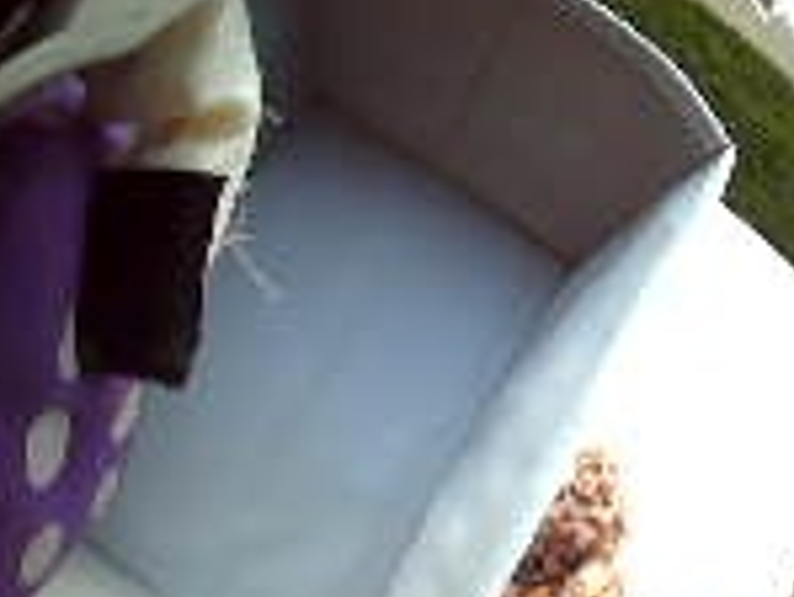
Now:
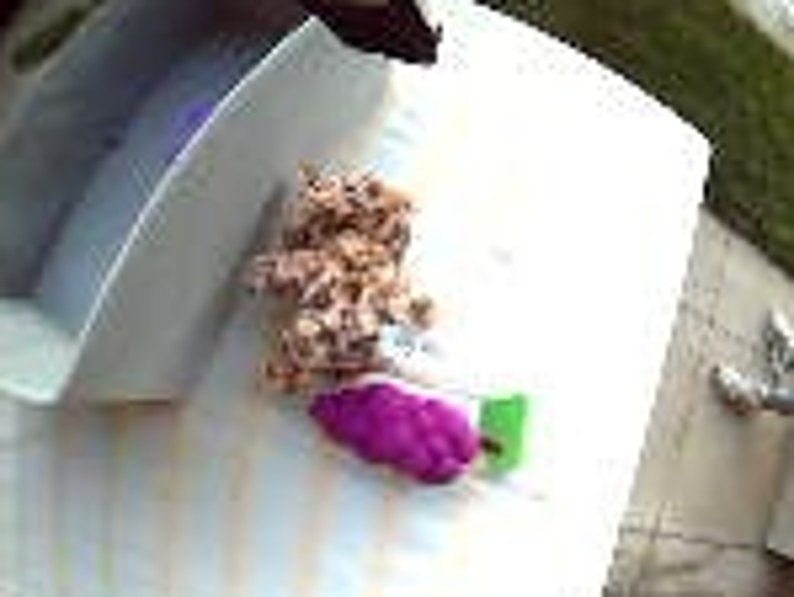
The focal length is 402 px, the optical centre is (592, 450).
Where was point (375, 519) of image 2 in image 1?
out of view
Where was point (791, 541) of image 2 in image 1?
out of view
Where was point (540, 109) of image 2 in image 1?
[723, 319]
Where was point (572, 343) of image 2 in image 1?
[735, 579]
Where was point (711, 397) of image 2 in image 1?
hidden
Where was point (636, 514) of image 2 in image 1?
out of view
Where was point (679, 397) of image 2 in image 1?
hidden
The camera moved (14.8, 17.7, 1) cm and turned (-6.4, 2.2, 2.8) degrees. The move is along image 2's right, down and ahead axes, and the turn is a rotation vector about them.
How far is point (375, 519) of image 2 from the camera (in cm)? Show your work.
Match in image 1: out of view, so can't triangulate
Depth by eye ≈ 30.9 cm
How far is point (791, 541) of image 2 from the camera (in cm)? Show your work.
Match in image 1: out of view, so can't triangulate
Depth by eye ≈ 163.0 cm
